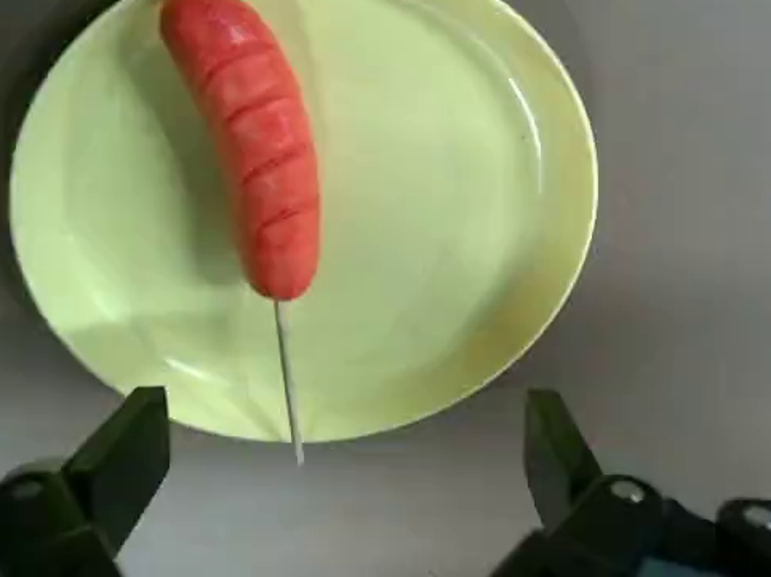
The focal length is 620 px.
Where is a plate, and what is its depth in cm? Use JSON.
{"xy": [459, 274], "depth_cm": 23.7}
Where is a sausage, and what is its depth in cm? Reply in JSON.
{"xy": [253, 139], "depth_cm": 17.3}
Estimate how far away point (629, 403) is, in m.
0.29
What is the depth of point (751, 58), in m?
0.21
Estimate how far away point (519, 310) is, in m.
0.24
